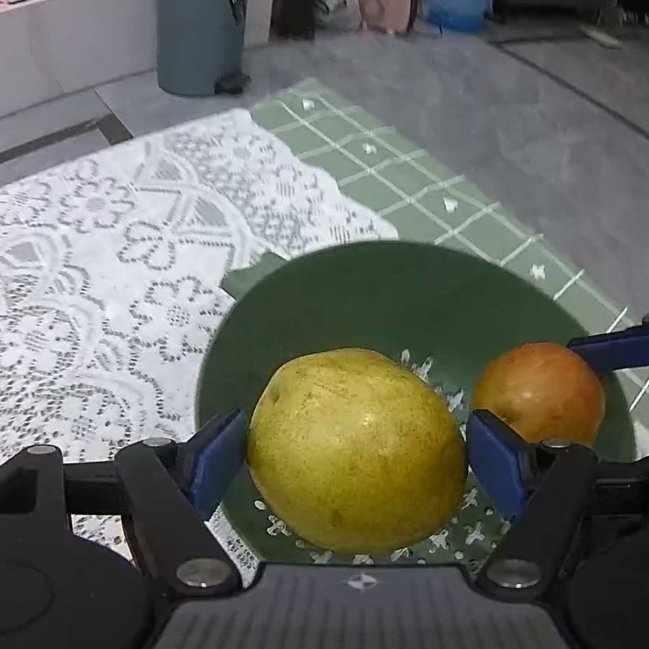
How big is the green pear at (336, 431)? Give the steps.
Actual span ≈ 6.2 cm
Edge pixels: (278, 369), (431, 533)
Span in pixels = sqrt((431 - 278)^2 + (533 - 369)^2) = 224 px
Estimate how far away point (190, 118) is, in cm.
128.3
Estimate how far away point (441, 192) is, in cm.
46.7
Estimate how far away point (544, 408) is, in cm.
19.7
